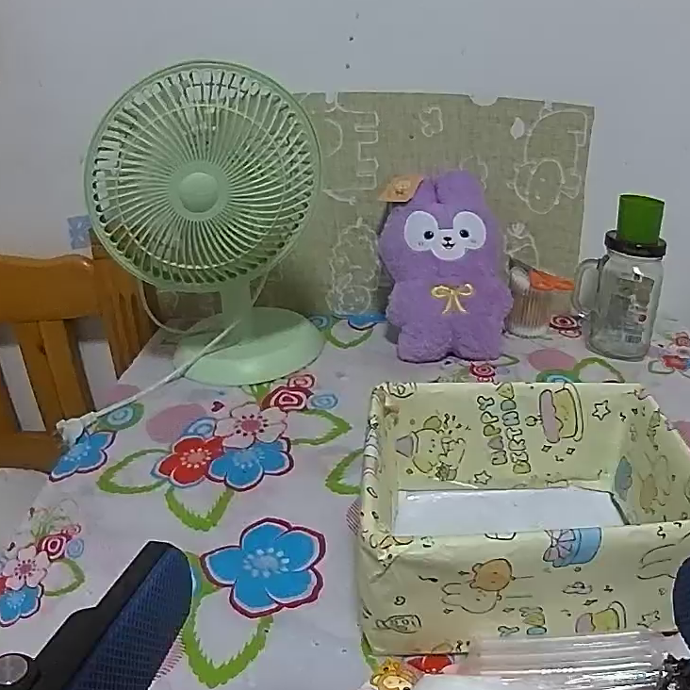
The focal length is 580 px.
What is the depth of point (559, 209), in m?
0.706
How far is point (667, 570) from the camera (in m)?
0.282
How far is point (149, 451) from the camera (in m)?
0.469
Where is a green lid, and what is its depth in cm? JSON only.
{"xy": [640, 213], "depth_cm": 58.5}
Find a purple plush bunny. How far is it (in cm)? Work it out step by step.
Pixel: (441, 242)
Opposite edges: (391, 275), (502, 262)
Size in pixels = sqrt((502 - 391)**2 + (275 - 262)**2) = 112 px
Physical size ~ 12.4 cm
Distance from the camera = focal length * physical size / size in pixels = 580 * 12.4 / 112 = 64.2 cm
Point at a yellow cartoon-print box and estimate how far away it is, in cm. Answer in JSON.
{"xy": [431, 592], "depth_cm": 27.2}
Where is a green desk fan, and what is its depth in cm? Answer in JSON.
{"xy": [200, 171], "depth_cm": 43.2}
